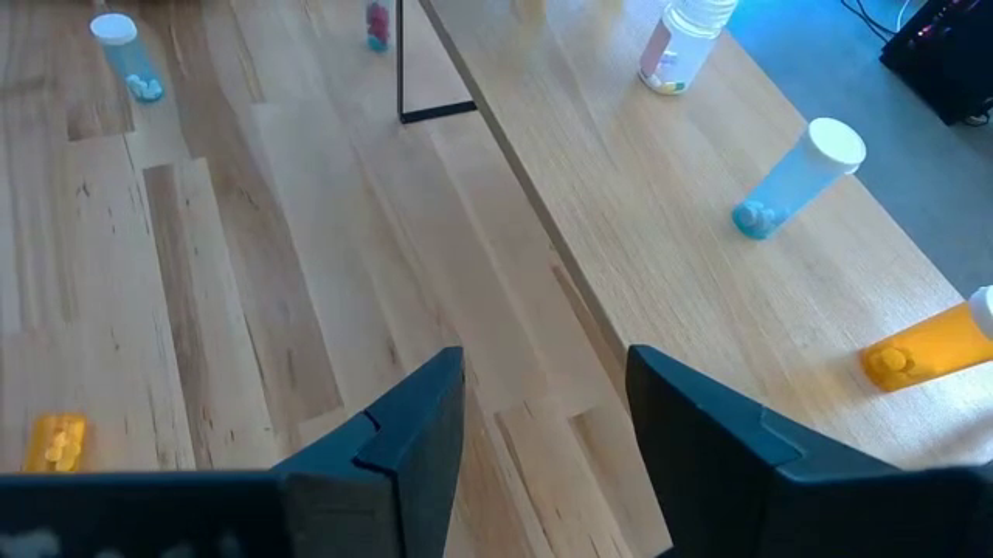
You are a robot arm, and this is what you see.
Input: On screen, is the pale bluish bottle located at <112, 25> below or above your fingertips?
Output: above
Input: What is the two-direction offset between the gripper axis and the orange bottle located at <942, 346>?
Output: right 167 mm; down 41 mm
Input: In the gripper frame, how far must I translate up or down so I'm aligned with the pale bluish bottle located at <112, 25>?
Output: up 101 mm
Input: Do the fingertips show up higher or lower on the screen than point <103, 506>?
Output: higher
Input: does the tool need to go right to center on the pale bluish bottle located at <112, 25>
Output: no
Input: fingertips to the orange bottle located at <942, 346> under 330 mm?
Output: yes
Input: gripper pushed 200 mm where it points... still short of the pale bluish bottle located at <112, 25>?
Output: yes
